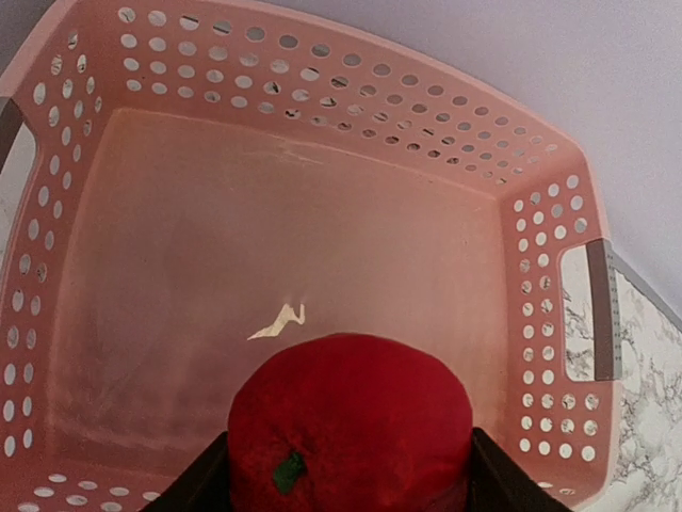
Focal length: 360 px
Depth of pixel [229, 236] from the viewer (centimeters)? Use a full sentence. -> In camera coordinates, pixel [229, 236] has a depth of 17.7cm.
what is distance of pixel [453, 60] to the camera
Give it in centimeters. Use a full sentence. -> Pixel [453, 60] lies at roughly 22.3cm from the camera.
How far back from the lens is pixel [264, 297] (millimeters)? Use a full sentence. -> Pixel [264, 297] sits 177mm from the camera.
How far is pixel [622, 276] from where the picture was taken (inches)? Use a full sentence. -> Pixel [622, 276] has a depth from the camera of 12.7in.
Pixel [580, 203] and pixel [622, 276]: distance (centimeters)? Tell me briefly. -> Straight-line distance, pixel [580, 203] to pixel [622, 276]: 22.2cm.
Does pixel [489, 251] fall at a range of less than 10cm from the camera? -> no
